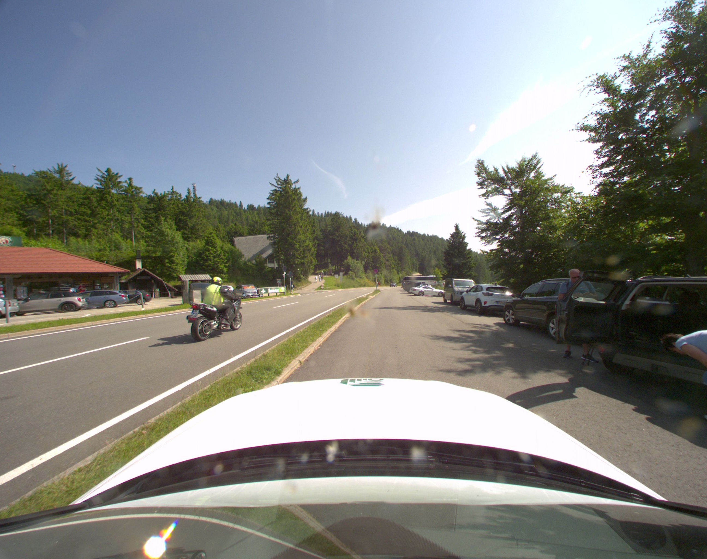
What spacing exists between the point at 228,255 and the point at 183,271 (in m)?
6.88

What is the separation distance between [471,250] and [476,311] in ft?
112

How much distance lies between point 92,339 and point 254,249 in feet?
237

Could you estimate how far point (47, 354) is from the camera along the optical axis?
561 cm

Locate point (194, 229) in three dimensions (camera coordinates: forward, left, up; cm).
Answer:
(7153, 4437, 1296)

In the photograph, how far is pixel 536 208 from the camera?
577 inches

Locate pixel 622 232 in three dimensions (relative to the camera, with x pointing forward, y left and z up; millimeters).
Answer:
(11063, -11061, 1880)

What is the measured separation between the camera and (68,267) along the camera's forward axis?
2686 centimetres

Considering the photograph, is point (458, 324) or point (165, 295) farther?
point (165, 295)

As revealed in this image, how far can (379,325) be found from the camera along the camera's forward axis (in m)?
8.98

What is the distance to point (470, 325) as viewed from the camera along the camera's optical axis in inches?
352

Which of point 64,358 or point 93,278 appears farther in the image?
point 93,278

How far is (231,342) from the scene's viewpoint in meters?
6.61

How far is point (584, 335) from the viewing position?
3.90 meters

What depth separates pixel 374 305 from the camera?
17224 millimetres

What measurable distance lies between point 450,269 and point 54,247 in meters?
56.6

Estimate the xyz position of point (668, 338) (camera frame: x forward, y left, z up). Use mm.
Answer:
(3163, -3706, -712)

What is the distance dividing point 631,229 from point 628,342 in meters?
9.81

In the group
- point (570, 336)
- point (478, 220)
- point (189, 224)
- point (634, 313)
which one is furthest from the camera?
point (189, 224)

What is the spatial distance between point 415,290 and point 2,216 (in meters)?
75.8

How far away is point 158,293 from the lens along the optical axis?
33044 mm

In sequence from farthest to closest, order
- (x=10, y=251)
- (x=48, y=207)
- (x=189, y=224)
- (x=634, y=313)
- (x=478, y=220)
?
(x=189, y=224) > (x=48, y=207) > (x=10, y=251) > (x=478, y=220) > (x=634, y=313)

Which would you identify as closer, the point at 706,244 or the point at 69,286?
the point at 706,244
